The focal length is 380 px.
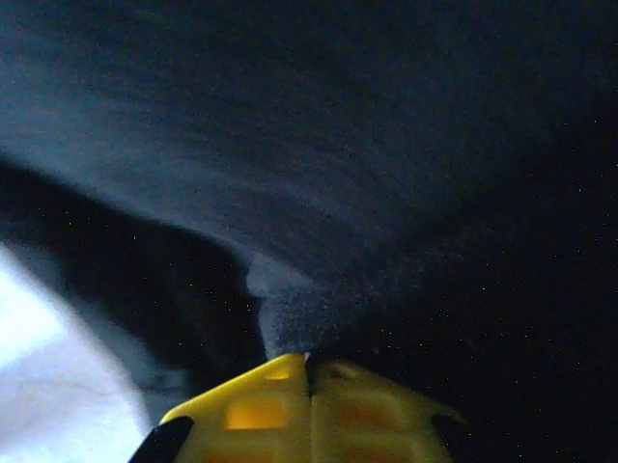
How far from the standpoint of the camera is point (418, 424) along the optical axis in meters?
0.061

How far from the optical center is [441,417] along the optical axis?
6.3 centimetres

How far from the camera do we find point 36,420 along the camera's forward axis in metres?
0.309

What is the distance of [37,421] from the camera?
30.8 centimetres

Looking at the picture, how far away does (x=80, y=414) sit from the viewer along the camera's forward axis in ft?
0.968

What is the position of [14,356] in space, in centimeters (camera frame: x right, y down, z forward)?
(-26.6, 11.3, 34.5)

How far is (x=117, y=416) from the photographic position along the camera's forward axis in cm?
28.2

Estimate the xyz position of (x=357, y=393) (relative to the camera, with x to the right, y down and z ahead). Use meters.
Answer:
(0.010, 0.031, 0.072)

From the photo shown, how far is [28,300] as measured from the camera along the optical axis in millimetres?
366

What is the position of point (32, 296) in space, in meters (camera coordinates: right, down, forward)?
(-0.265, 0.062, 0.366)

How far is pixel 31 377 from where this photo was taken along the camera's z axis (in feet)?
1.076

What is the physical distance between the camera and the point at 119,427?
278mm
